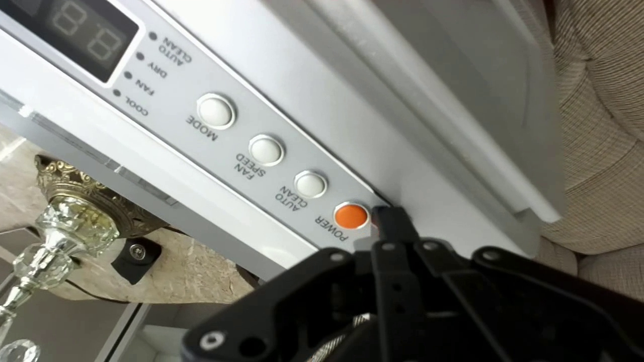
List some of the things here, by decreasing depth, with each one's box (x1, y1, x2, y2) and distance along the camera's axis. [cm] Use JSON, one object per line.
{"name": "small black device", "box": [111, 237, 163, 285], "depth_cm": 75.6}
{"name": "glass crystal lamp", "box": [0, 155, 167, 345], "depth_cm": 58.3}
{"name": "beige sofa", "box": [537, 0, 644, 301], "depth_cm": 42.6}

